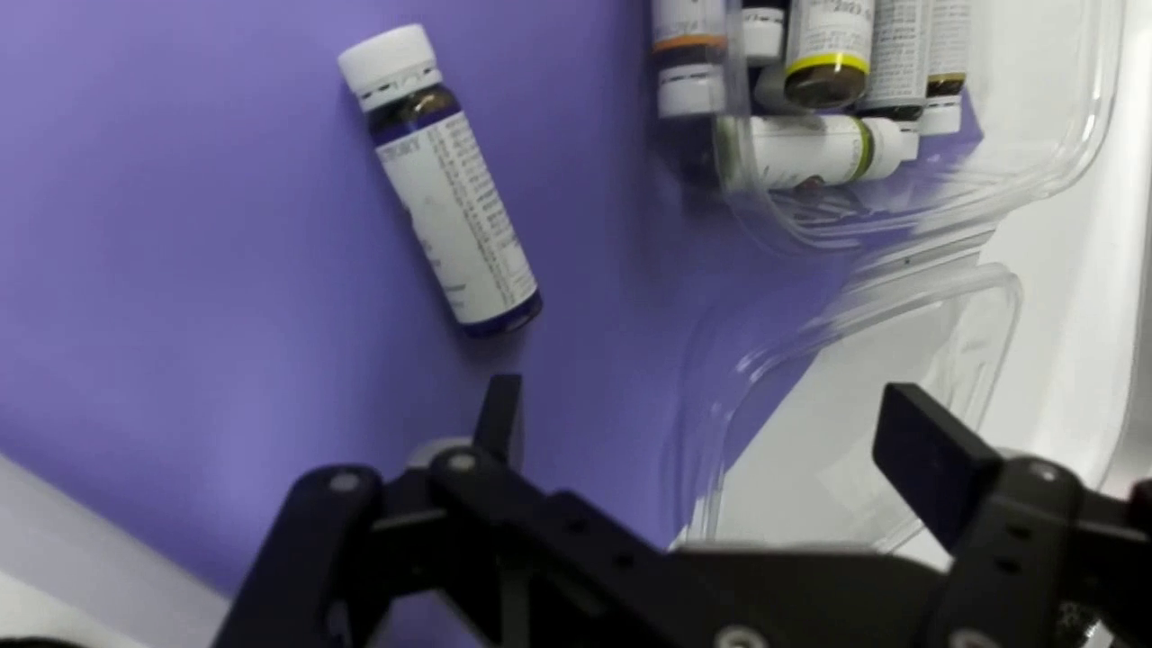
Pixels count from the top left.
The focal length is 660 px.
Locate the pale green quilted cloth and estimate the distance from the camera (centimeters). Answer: Not found.
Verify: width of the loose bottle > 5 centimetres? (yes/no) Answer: No.
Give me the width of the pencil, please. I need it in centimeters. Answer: Not in the image.
